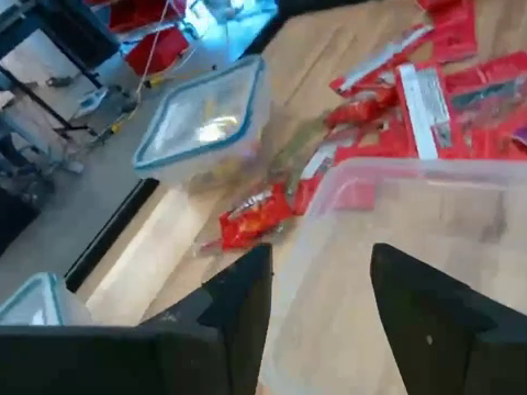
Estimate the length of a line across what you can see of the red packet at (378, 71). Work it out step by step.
True size ≈ 13.2 cm
Opposite edges: (343, 96), (426, 39)
Size in pixels = √((426 − 343)² + (96 − 39)²) = 101 px
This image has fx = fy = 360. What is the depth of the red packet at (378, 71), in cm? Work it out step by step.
Depth = focal length × true size / size in pixels = 360 × 13.2 / 101 = 47.0 cm
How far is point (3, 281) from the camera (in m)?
2.263
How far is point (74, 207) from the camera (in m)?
2.474
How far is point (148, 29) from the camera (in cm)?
328.5
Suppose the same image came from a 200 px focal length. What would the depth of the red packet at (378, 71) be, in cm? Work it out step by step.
Depth = focal length × true size / size in pixels = 200 × 13.2 / 101 = 26.1 cm
